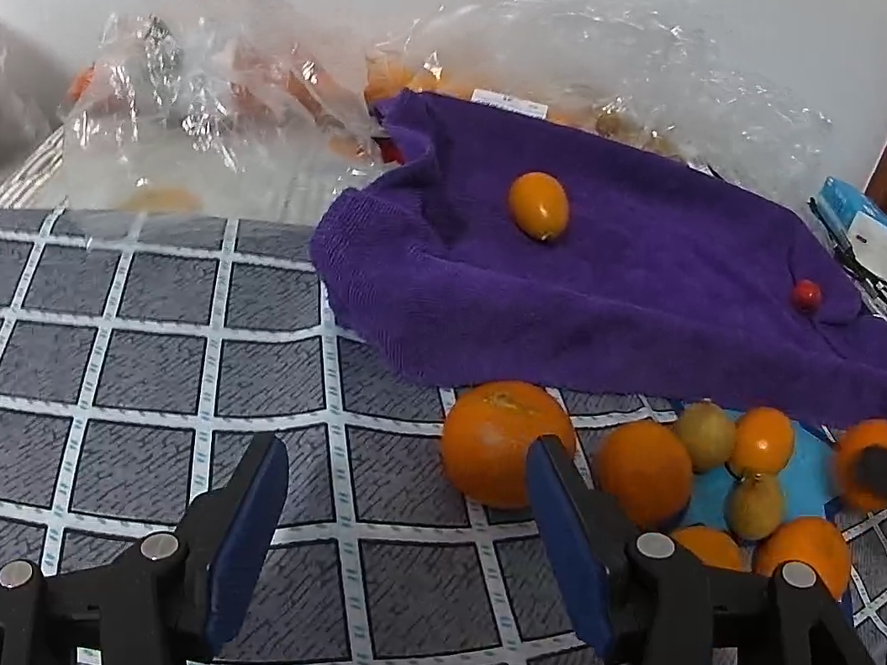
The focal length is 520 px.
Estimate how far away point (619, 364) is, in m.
0.185
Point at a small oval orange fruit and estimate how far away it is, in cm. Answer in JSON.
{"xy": [539, 205], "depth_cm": 25.2}
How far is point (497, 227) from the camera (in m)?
0.268
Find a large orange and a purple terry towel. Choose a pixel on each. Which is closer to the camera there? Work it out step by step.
Large orange: pixel (492, 425), depth ≈ 14.2 cm
Purple terry towel: pixel (665, 285), depth ≈ 26.2 cm
Comparison: 14.2 < 26.2
Closer: large orange
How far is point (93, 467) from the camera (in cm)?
12.9
